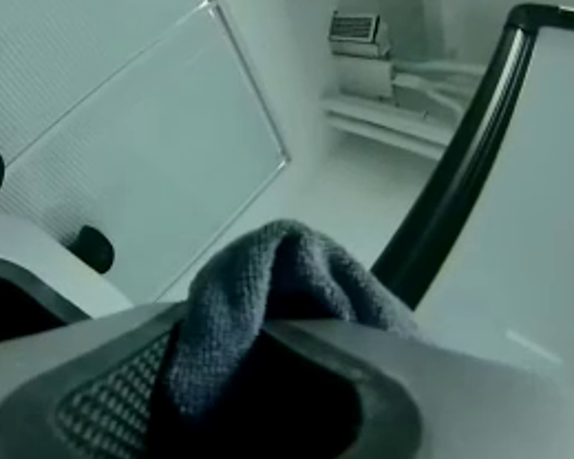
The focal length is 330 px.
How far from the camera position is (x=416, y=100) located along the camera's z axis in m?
1.90

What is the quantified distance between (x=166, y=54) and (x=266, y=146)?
33.09 inches

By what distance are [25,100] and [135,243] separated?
2.842ft

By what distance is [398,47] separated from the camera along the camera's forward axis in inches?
81.13

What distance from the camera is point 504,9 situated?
1.55 metres

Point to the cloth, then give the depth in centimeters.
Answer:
[259, 299], 9.2 centimeters

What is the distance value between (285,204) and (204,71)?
1.11 metres

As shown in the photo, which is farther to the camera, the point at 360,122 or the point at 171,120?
the point at 360,122

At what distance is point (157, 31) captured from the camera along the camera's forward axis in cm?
113.3

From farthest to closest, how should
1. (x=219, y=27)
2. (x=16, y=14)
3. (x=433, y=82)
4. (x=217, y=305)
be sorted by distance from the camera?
(x=433, y=82)
(x=219, y=27)
(x=16, y=14)
(x=217, y=305)

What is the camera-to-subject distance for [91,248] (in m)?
1.33

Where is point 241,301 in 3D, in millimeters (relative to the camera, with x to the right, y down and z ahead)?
(-12, 19, 90)

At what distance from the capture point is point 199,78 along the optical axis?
1381 mm

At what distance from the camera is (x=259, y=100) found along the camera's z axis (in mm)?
1710

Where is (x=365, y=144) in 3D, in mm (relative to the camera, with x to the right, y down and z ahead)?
(563, -577, 2321)

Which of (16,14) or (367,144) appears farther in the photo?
(367,144)

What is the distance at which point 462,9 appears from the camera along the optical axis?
66.56 inches

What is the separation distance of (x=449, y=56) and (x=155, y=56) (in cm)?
188.7
